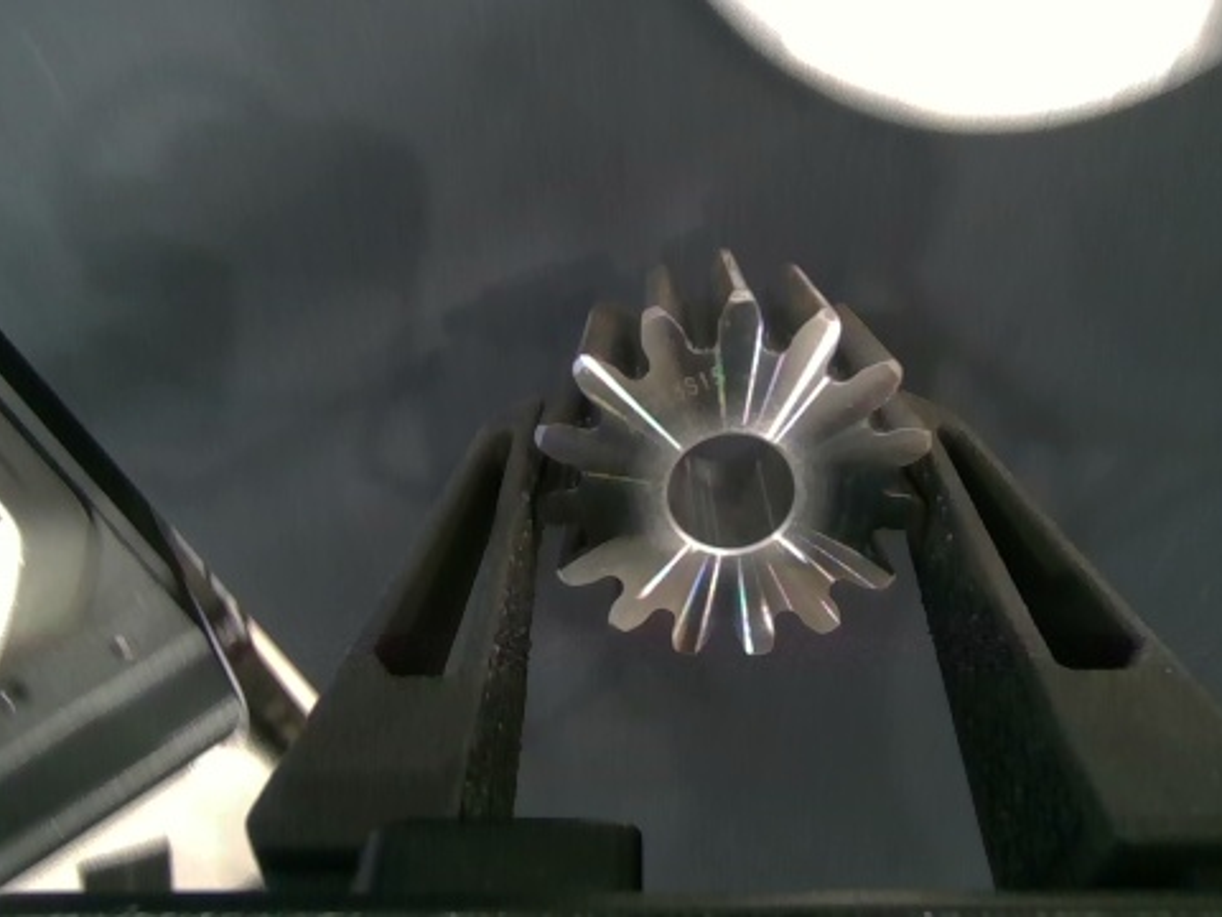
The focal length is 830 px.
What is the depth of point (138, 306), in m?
0.169
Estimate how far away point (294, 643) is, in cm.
20.8
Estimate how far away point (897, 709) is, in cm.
21.0
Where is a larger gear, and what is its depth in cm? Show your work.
Position in the image: (739, 523)
Opposite edges: (618, 367), (850, 582)
Apparent size = √((850 - 618)² + (582 - 367)²) = 316 px
Actual size ≈ 4.2 cm
Depth = focal length · actual size / apparent size = 830 · 4.2 / 316 = 11.0 cm
